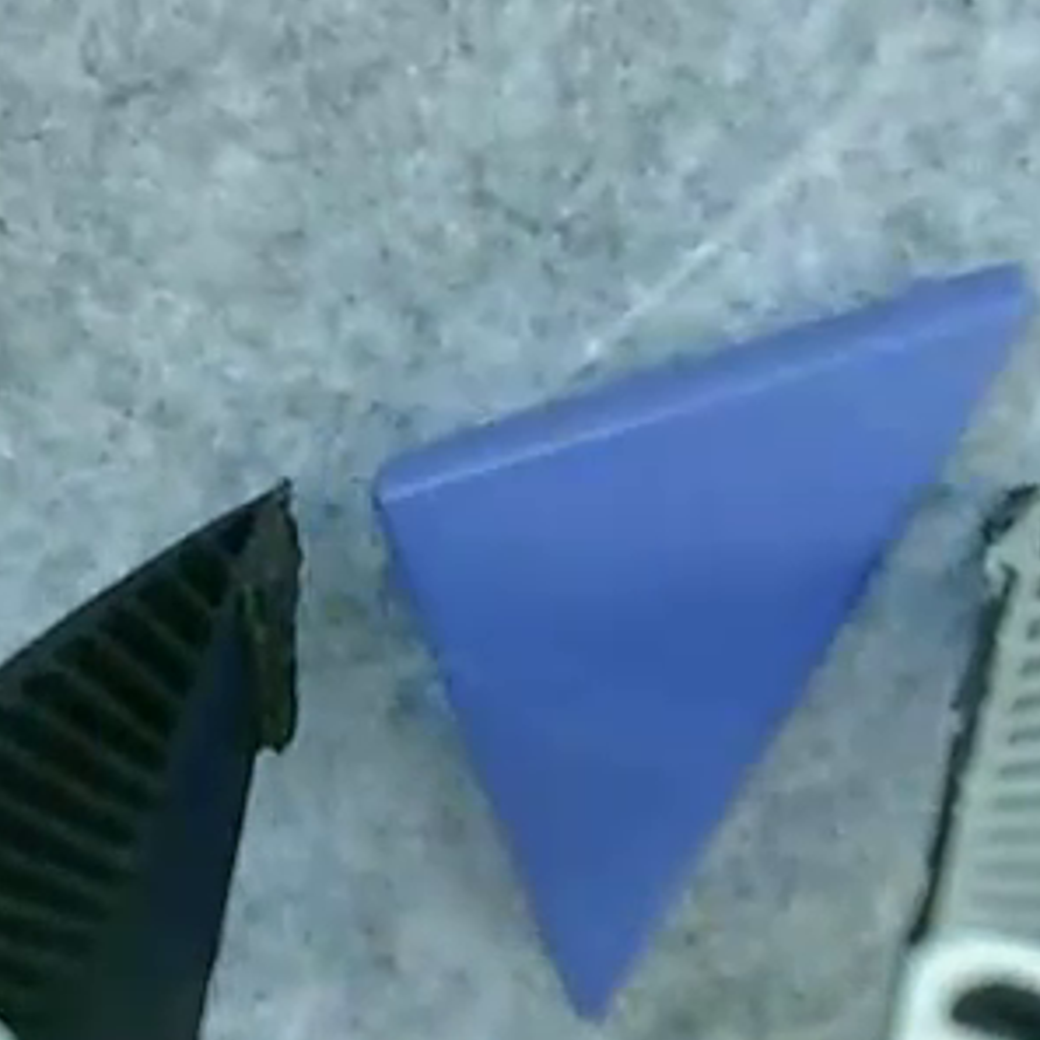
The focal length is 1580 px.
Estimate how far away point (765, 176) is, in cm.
9.2
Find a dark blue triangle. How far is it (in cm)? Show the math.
Position in the image: (635, 562)
Edges: (466, 435), (821, 654)
Span in the image = √((821 − 466)² + (654 − 435)²) = 417 px
True span ≈ 2.4 cm
Distance from the camera = focal length × true span ÷ span in the image = 1580 × 2.4 ÷ 417 = 9.1 cm
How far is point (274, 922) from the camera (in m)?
0.110
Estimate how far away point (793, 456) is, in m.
0.089
